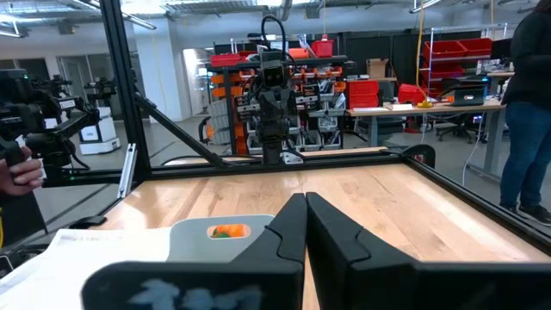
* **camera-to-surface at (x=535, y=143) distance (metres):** 1.80
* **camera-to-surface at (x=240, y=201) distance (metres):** 0.60
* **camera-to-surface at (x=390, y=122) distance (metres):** 3.38
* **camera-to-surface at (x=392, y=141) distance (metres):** 3.56
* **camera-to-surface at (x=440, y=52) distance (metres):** 3.65
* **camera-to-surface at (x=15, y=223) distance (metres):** 2.08
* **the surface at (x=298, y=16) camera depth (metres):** 4.62
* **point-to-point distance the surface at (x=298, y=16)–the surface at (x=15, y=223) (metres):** 4.45
